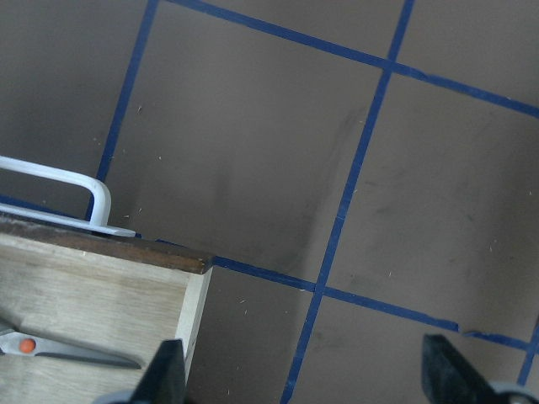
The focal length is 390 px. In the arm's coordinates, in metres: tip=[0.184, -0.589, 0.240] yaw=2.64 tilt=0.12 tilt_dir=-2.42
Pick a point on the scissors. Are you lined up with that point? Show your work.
Scissors: at (15, 342)
Spot straight below the gripper: (276, 261)
Offset right in the picture ≈ -0.192 m
Offset up in the picture ≈ -0.036 m
Picture right, in the arm's axes = (cos(yaw), sin(yaw)) = (cos(2.64), sin(2.64)) = (-0.877, 0.481)
Picture up, in the arm's axes = (-sin(yaw), cos(yaw)) = (-0.481, -0.877)
Move = offset right * picture right + offset up * picture up = -0.192 * (-0.877, 0.481) + (-0.036) * (-0.481, -0.877) = (0.186, -0.061) m
New position = tip + move = (0.184, -0.589) + (0.186, -0.061) = (0.370, -0.650) m
Distance to move = sqrt(0.186^2 + (-0.061)^2) = 0.196 m
Lined up (within 0.02 m)? 0.196 >= 0.02, so no
